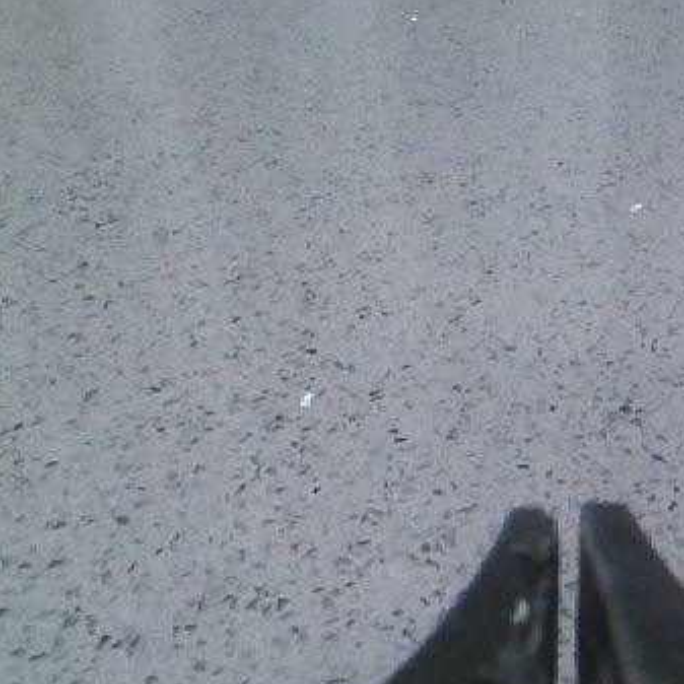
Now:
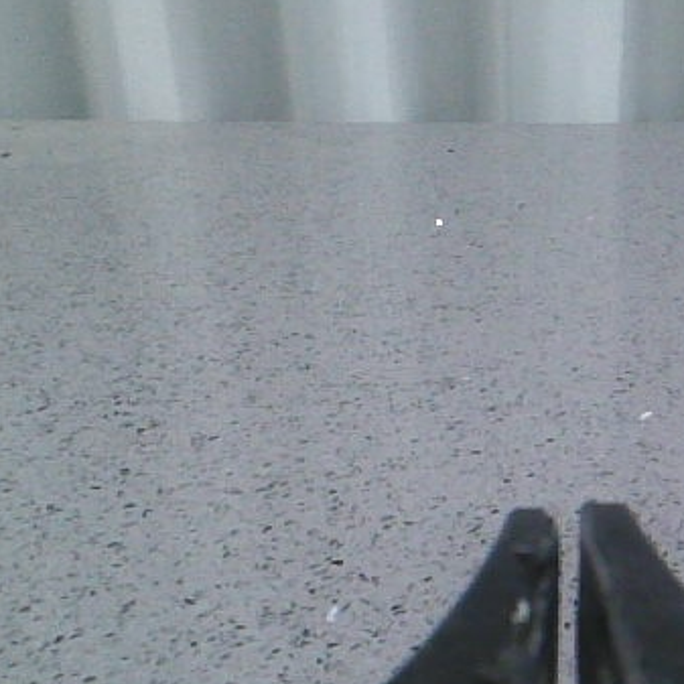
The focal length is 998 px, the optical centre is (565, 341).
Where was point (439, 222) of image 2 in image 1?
[414, 18]
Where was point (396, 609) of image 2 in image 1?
[374, 395]
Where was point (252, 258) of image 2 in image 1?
[214, 55]
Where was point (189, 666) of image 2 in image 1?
[157, 450]
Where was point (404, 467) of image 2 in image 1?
[381, 260]
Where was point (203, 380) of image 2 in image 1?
[164, 176]
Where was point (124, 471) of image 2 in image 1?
[83, 265]
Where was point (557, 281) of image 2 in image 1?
[542, 76]
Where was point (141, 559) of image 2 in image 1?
[102, 349]
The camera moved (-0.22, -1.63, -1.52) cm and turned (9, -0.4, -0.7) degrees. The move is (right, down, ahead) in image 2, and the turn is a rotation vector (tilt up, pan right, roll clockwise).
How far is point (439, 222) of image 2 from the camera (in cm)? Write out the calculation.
In image 1: (414, 18)
Lens distortion: small
With the camera's turn undone = (414, 18) rotated by (-9, 0.4, 0.7) degrees = (429, 183)
Shift in y = 183 - 222 = -39 px
Pixels from centre = 183 - 341 = -158 px
Depth = (focal length * move down - pixels from centre * move ahead) / shift = (998 * (-1.63) - (-158) * (-1.52)) / (-39) = (-1626.74 - 240.16) / (-39) = -1866.9 / (-39) = 47.9 cm
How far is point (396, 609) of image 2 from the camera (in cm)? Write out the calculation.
In image 1: (374, 395)
Lens distortion: small
With the camera's turn undone = (374, 395) rotated by (-9, 0.4, 0.7) degrees = (376, 552)
Shift in y = 552 - 609 = -57 px
Pixels from centre = 552 - 341 = 211 px
Depth = (focal length * move down - pixels from centre * move ahead) / shift = (998 * (-1.63) - 211 * (-1.52)) / (-57) = (-1626.74 - (-320.72)) / (-57) = -1306.02 / (-57) = 22.9 cm
